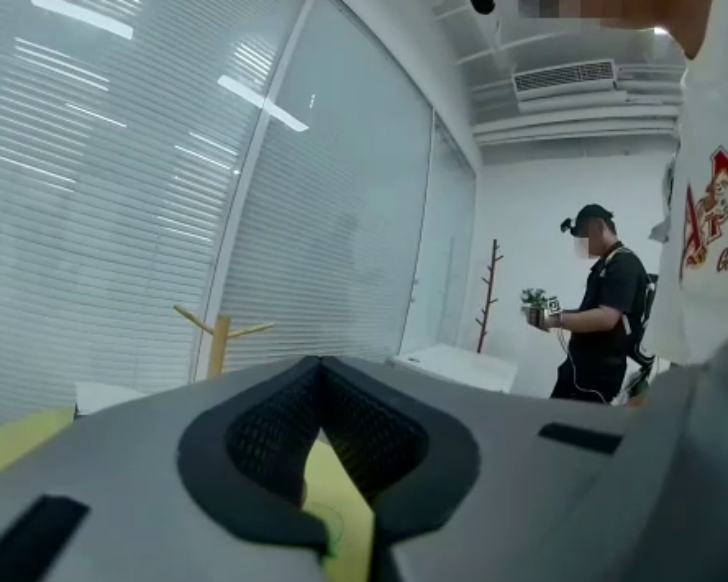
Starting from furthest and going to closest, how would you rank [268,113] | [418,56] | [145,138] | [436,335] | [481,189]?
1. [481,189]
2. [436,335]
3. [418,56]
4. [268,113]
5. [145,138]

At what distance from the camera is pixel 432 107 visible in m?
1.39

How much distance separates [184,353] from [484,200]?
2688 millimetres

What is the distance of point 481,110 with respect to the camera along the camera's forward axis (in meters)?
2.18

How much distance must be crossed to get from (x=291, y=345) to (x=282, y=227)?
0.41 metres

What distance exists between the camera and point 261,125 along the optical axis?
573 millimetres

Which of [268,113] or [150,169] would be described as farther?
[268,113]

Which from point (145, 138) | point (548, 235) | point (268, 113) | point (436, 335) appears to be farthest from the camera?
point (548, 235)

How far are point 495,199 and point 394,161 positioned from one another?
1.68 metres

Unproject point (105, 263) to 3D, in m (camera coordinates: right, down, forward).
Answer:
(-0.580, -0.032, 0.381)

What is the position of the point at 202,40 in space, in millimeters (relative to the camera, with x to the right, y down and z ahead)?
(-429, -687, 368)

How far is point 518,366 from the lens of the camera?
2.19 metres

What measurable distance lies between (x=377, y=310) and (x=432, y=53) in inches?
74.21

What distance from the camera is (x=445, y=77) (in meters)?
1.51

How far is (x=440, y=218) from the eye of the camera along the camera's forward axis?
64.48 inches

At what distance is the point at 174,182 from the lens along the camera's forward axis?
0.46 meters

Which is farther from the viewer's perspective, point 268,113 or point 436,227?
point 436,227

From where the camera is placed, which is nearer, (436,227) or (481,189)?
(436,227)

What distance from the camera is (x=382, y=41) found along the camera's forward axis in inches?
35.41

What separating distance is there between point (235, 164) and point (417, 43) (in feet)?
5.27

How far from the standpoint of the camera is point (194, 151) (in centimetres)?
47.2

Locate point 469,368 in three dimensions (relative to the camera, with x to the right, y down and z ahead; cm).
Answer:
(60.4, 44.8, 141.7)

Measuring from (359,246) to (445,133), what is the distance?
1.29 m
